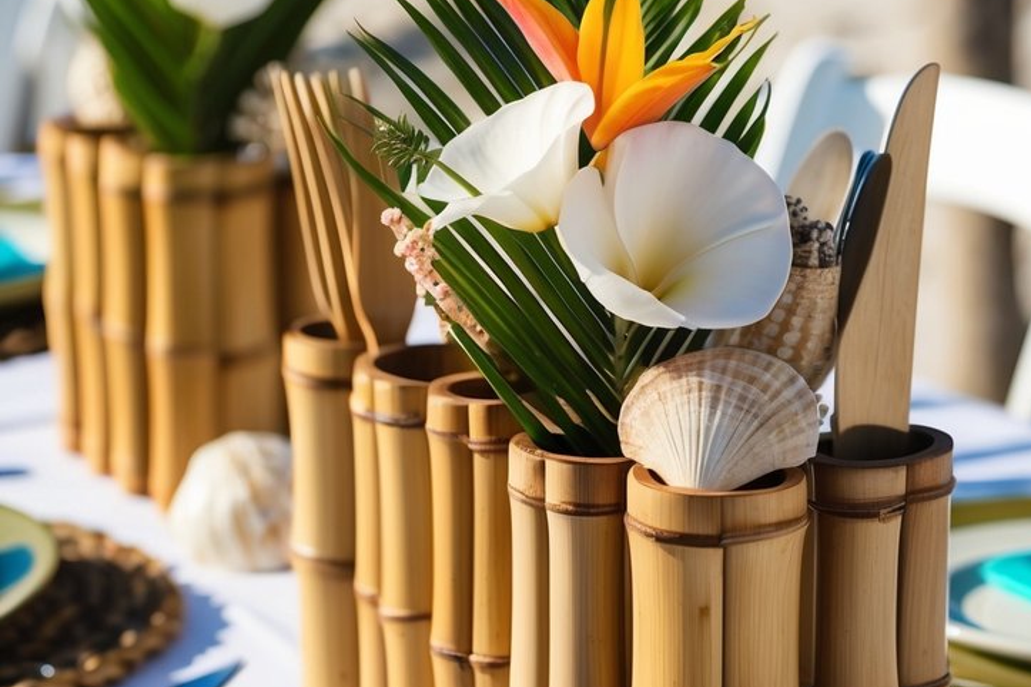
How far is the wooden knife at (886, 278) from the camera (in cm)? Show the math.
Edge pixels: (919, 71), (889, 434)
True size across the view ~ 10.7 cm
Apparent size = sqrt((919 - 889)**2 + (434 - 71)**2) = 364 px
Focal length ~ 5310 px
Depth = focal length * true size / apparent size = 5310 * 10.7 / 364 = 156.1 cm
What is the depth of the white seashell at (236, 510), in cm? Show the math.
Edge pixels: (234, 432), (234, 572)
True size across the view ~ 4.9 cm
Apparent size = 572 - 432 = 140 px
Depth = focal length * true size / apparent size = 5310 * 4.9 / 140 = 185.9 cm
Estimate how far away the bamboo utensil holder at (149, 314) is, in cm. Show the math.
Edge pixels: (152, 150), (164, 507)
True size across the view ~ 13.1 cm
Apparent size = sqrt((164 - 152)**2 + (507 - 150)**2) = 357 px
Depth = focal length * true size / apparent size = 5310 * 13.1 / 357 = 194.8 cm
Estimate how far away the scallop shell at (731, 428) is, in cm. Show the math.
Edge pixels: (618, 419), (819, 419)
True size across the view ~ 5.7 cm
Apparent size = 819 - 618 = 201 px
Depth = focal length * true size / apparent size = 5310 * 5.7 / 201 = 150.6 cm
